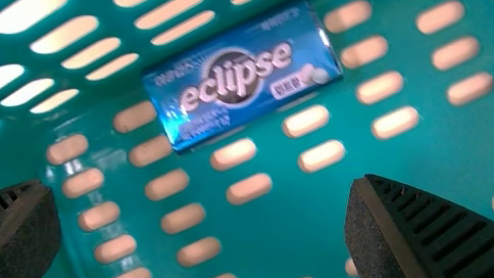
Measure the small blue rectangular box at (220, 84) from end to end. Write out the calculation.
True size ≈ 7.6 cm
Endpoints: (158, 114), (325, 35)
Apparent size = √((325 - 158)² + (114 - 35)²) = 185 px
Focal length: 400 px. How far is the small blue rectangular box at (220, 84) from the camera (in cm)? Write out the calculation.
Distance = focal length × true size / apparent size = 400 × 7.6 / 185 = 16.4 cm
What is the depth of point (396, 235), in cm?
8.9
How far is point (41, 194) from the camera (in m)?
0.107
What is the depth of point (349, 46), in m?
0.183
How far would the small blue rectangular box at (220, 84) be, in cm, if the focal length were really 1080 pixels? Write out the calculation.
Distance = focal length × true size / apparent size = 1080 × 7.6 / 185 = 44.4 cm
